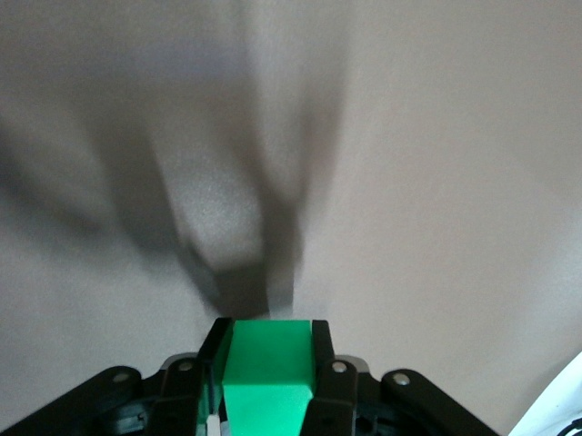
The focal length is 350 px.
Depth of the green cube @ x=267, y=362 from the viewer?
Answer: around 13.6 cm
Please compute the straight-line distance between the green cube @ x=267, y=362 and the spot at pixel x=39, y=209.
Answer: around 9.8 cm
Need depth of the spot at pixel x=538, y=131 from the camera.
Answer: around 15.5 cm
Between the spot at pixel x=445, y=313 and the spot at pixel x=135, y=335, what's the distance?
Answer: around 18.3 cm
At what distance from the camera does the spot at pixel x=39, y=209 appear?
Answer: around 11.8 cm
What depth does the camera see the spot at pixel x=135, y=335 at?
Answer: around 16.5 cm
